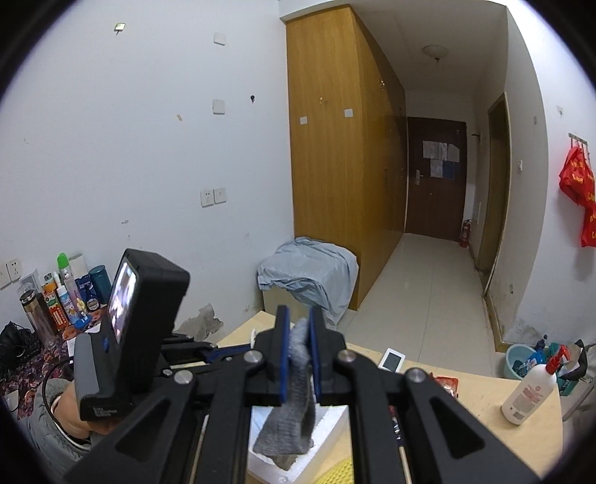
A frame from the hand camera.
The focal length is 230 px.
Q1. Where along the depth axis is pixel (221, 207), counting from the camera in m? Round it. Use a full sentence.
A1. Measured from the camera, pixel (221, 207) is 1.3 meters away.

Q2. How far from the camera would you say pixel (312, 83) is in m? Round it. Use a full sentence.
A2. The z-distance from the camera to pixel (312, 83) is 1.4 meters.

Q3. Is it pixel (334, 217) or pixel (309, 391) that's farther from the camera? Use a full sentence.
A3. Comparing pixel (334, 217) with pixel (309, 391), the object at greater depth is pixel (334, 217).

